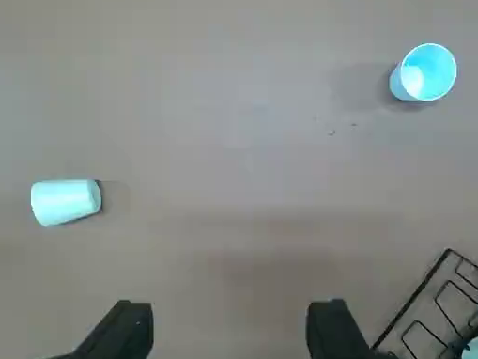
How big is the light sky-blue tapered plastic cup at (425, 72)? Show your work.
True span: about 8.4 cm
Edge pixels: (393, 72), (456, 72)
Span in the image = 456 - 393 = 63 px
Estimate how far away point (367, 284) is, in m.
0.618
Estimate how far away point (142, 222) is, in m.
0.617
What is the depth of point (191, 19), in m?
0.573
